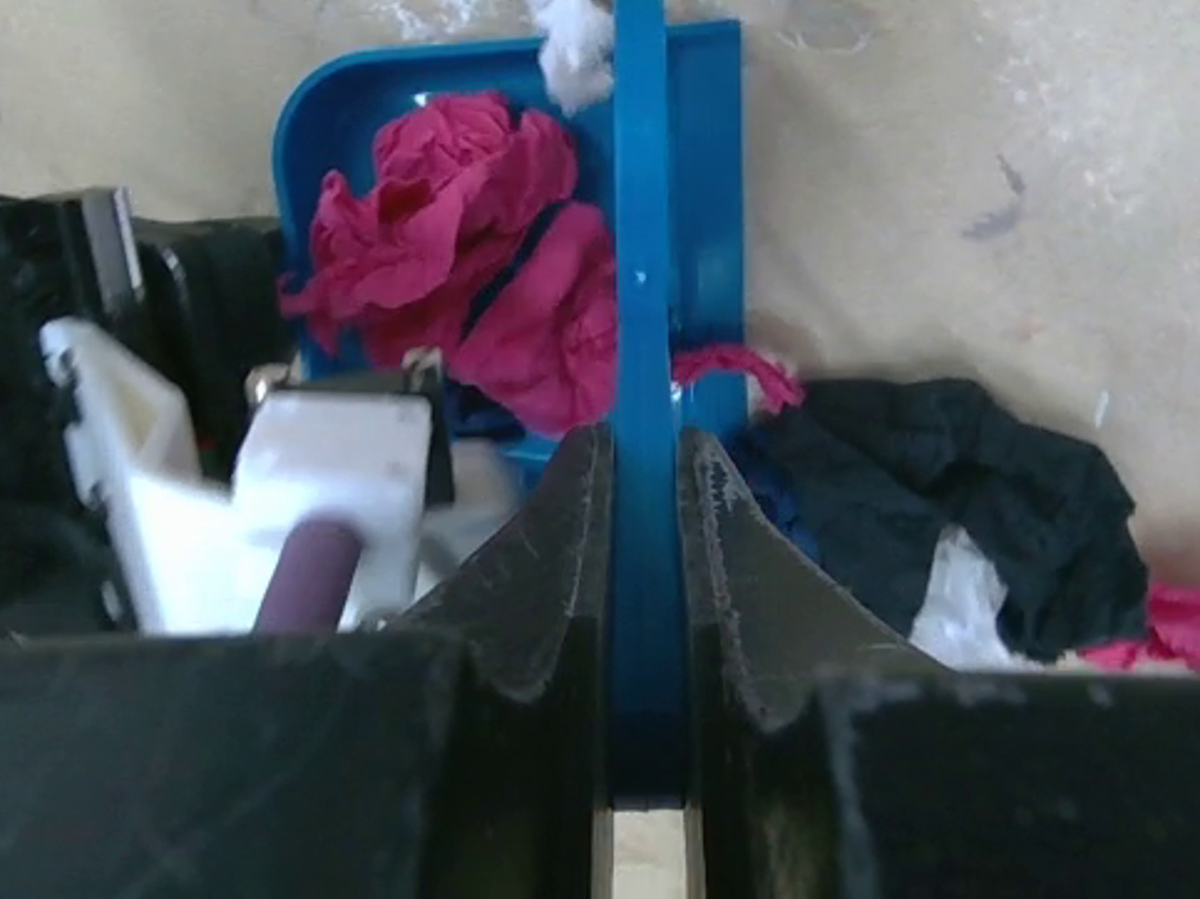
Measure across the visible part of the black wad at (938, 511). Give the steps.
Actual size ≈ 5.7 cm
Endpoints: (918, 616), (964, 377)
Size in the image = √((964 - 918)² + (616 - 377)²) = 243 px
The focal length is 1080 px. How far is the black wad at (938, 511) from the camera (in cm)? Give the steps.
Distance from the camera = focal length × actual size / size in the image = 1080 × 5.7 / 243 = 25.3 cm
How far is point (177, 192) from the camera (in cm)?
29.2
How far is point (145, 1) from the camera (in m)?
0.28
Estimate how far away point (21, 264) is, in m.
0.15
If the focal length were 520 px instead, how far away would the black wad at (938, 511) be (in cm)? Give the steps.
Distance from the camera = focal length × actual size / size in the image = 520 × 5.7 / 243 = 12.2 cm
